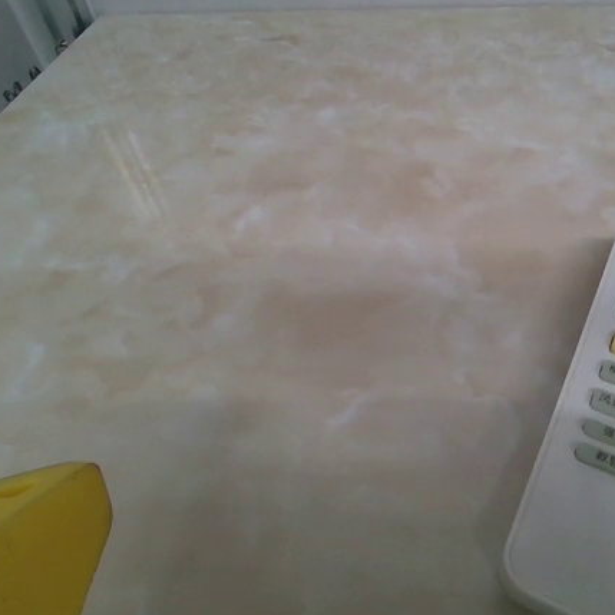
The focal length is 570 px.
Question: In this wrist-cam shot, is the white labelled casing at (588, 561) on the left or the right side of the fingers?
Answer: Right.

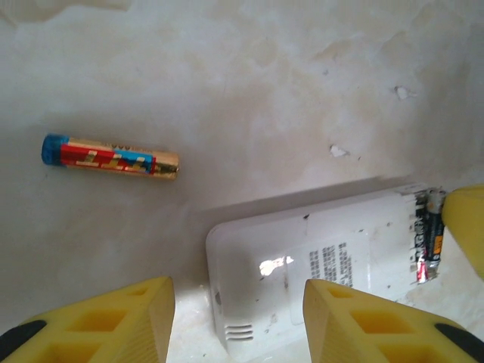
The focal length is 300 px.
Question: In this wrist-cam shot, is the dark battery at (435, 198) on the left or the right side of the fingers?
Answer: Right.

